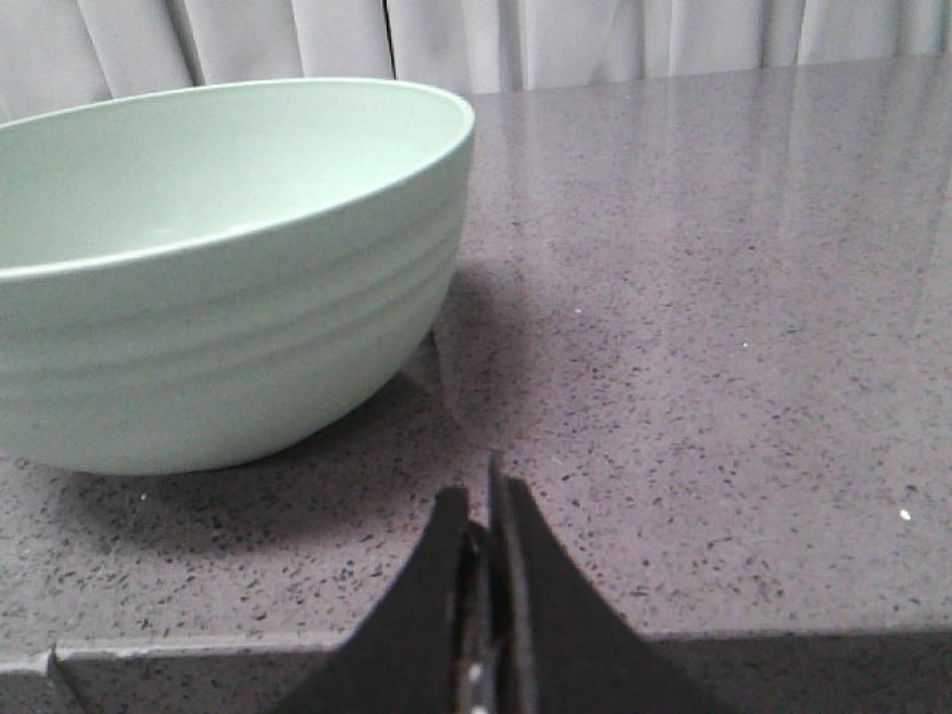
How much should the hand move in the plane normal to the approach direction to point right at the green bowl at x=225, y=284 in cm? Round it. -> left by 6, up by 3
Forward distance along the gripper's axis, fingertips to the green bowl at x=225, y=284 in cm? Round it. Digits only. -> 6
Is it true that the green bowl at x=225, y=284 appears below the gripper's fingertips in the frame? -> no
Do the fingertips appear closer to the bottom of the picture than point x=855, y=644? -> no
